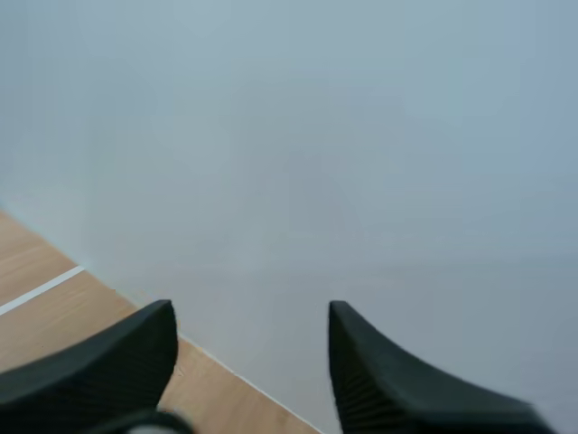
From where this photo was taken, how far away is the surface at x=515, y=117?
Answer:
19.0 centimeters
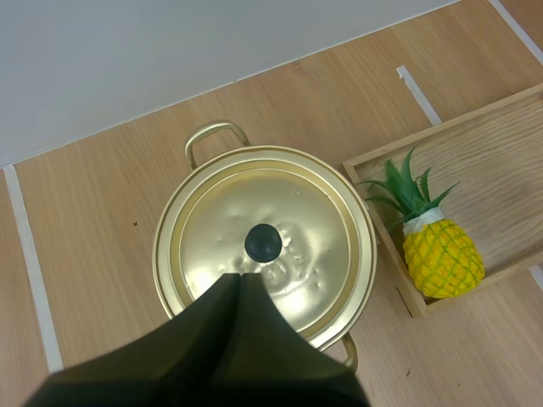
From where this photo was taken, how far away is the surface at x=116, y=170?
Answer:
35.0 centimeters
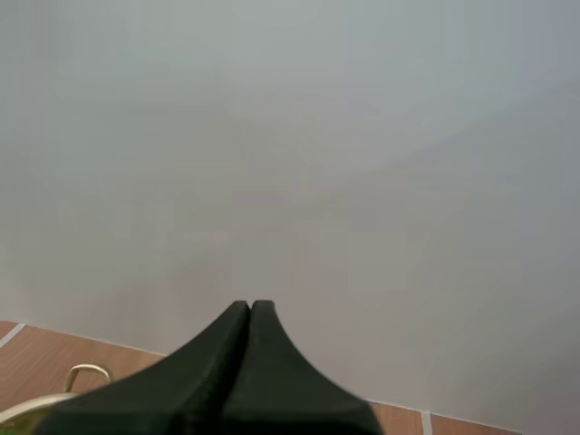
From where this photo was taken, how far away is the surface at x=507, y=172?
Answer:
29.1 centimeters
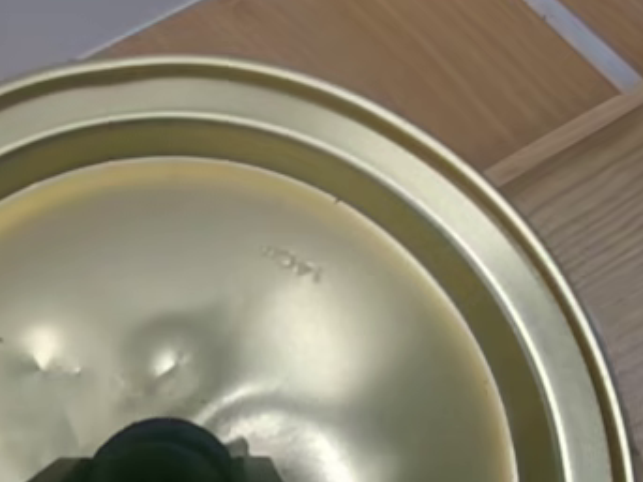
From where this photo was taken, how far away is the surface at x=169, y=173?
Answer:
14.9 centimeters
